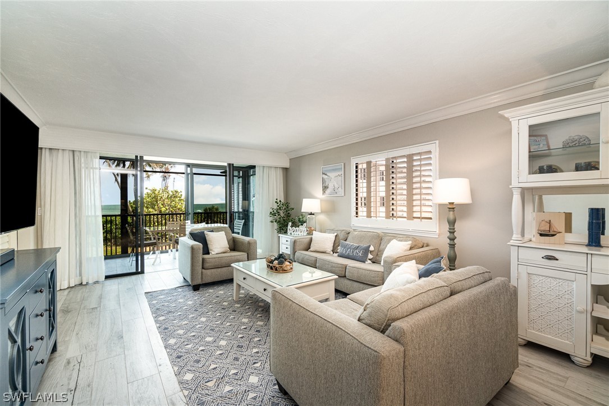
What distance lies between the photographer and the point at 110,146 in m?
4.40

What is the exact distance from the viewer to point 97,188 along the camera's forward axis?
173 inches

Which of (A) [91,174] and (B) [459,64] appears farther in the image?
(A) [91,174]

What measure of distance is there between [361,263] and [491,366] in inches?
82.7

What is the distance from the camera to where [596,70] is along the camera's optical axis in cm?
230

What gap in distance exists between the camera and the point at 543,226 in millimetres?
2480

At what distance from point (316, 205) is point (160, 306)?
295 cm

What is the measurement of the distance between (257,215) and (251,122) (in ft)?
8.98

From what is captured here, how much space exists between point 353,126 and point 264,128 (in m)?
1.36

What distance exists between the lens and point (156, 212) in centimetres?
650

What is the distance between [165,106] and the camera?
3.18 metres

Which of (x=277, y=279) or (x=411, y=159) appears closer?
(x=277, y=279)

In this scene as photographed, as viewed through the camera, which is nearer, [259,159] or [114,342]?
[114,342]

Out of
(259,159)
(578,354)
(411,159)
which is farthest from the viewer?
(259,159)

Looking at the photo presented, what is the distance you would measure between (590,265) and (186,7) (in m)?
3.33

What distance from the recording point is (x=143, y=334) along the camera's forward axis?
8.64 feet

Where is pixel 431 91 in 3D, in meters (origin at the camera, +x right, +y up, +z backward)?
(1.32, 1.16, -2.82)

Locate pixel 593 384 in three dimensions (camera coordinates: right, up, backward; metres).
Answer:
(2.03, -1.28, -1.91)

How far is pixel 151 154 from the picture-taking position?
471 cm

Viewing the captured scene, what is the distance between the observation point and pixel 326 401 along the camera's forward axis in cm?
132

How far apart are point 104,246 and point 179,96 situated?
11.7ft

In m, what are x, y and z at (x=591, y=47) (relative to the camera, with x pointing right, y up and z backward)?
(2.18, 1.18, -2.05)

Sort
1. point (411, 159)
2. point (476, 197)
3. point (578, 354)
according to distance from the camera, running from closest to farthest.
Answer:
1. point (578, 354)
2. point (476, 197)
3. point (411, 159)
